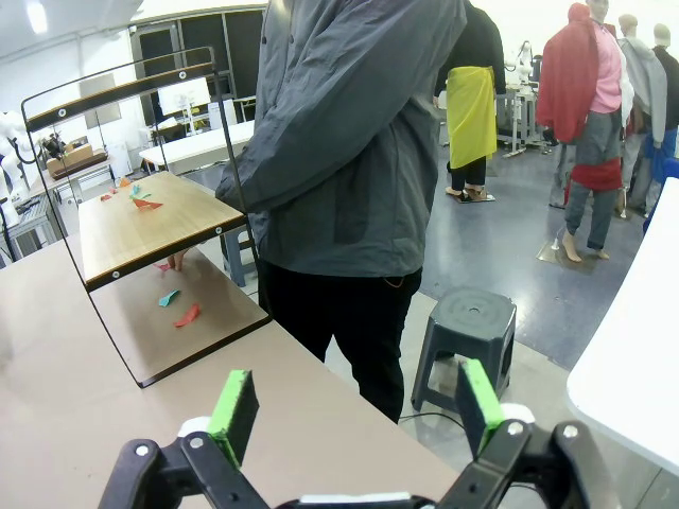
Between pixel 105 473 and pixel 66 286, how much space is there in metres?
0.528

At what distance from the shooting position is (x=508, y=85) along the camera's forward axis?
3.784 meters

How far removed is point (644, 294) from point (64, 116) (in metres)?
0.785

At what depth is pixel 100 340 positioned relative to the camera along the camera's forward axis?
51.4 cm

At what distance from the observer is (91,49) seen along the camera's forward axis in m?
4.198

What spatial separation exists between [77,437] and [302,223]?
455 mm

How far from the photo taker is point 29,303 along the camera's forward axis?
2.069ft

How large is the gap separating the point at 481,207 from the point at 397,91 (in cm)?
257.8

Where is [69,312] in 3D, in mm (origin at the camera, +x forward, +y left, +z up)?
(590, 512, -91)

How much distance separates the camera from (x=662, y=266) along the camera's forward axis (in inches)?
20.32

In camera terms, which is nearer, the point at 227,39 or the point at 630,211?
the point at 630,211

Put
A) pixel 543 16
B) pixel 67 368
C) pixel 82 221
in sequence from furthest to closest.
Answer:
pixel 543 16 → pixel 82 221 → pixel 67 368

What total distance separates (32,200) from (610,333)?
3051mm

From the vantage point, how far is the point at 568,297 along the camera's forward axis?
5.662 feet

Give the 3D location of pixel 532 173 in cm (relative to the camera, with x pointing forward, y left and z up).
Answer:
(341.7, -190.7, 90.5)

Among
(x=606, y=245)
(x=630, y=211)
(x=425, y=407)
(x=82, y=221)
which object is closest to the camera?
(x=82, y=221)

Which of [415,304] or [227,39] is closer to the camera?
[415,304]

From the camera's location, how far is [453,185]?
2.961 metres

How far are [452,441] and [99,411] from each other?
1.116 metres

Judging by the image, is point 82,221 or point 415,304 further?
point 415,304

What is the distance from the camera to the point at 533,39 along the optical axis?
153.30 inches

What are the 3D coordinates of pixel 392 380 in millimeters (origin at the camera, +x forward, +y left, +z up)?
(838, -116, -265)

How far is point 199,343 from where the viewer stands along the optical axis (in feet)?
1.635
